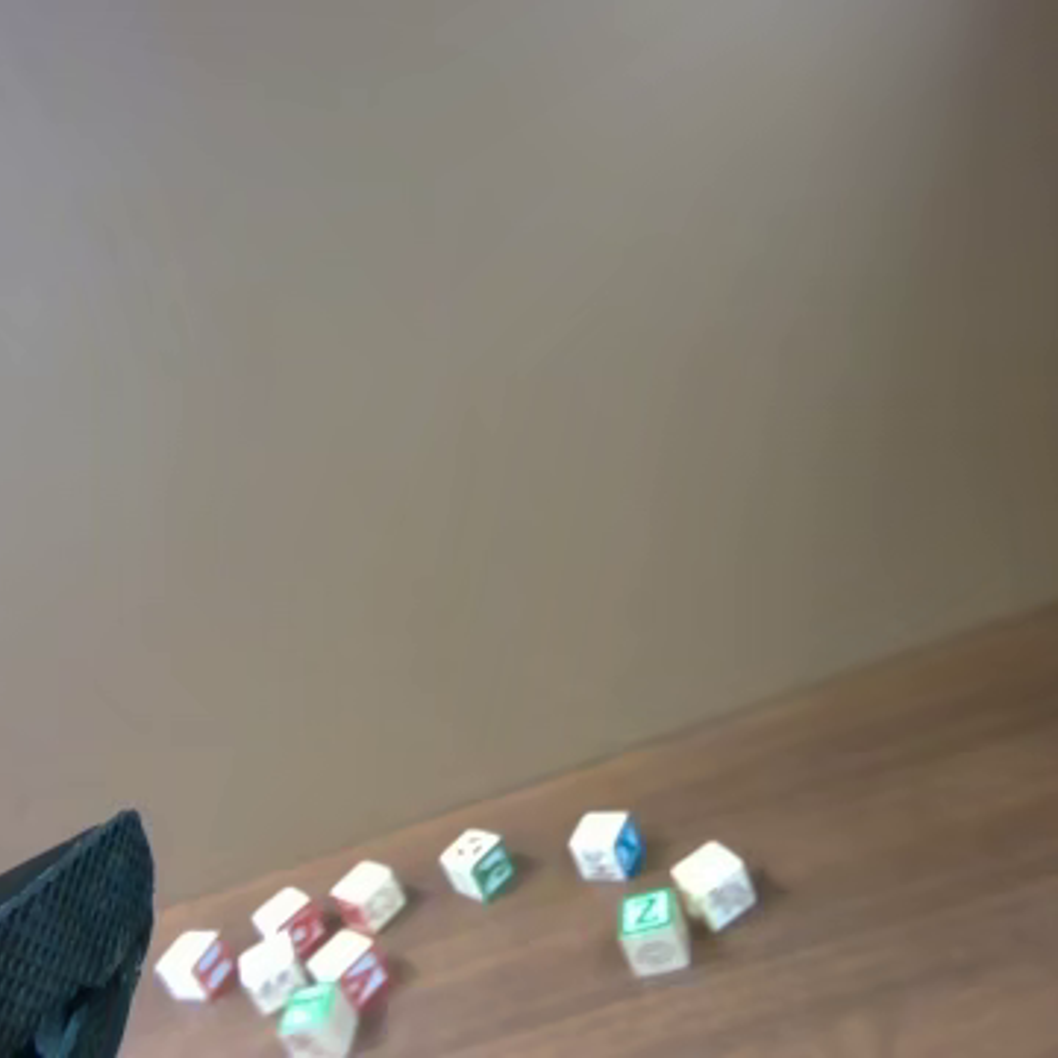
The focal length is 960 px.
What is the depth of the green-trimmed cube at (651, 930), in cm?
49.3
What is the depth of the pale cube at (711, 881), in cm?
51.0
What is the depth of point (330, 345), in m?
0.613
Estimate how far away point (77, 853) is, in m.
0.083
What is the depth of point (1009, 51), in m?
0.592
